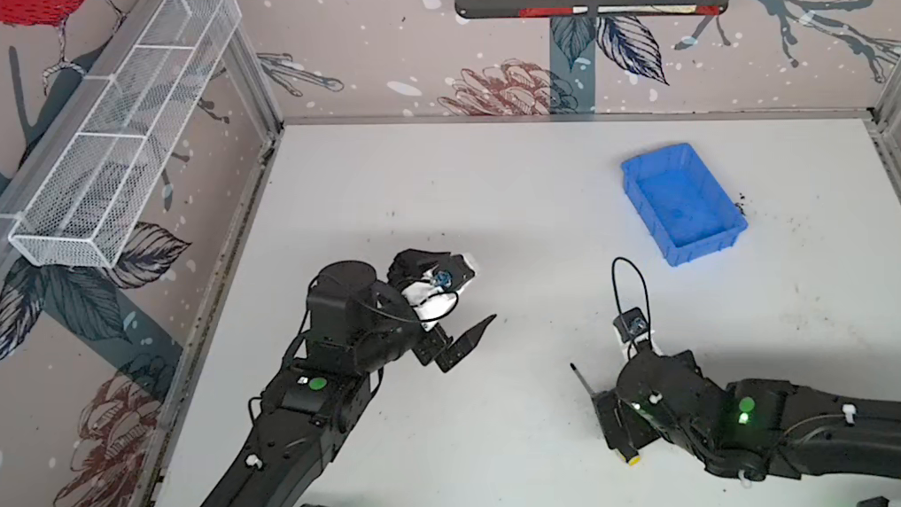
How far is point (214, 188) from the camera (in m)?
1.165
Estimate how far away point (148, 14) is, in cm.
86.9
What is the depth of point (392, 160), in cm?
121.1
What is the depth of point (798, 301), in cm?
99.2
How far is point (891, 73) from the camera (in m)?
1.206
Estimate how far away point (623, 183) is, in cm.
111.3
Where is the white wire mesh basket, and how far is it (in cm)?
(81, 212), 70.8 cm
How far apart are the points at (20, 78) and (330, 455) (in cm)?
53.6
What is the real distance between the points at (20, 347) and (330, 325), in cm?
37.0
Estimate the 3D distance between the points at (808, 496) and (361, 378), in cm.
59.7
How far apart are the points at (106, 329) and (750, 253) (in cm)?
92.8
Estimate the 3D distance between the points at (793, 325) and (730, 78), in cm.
48.7
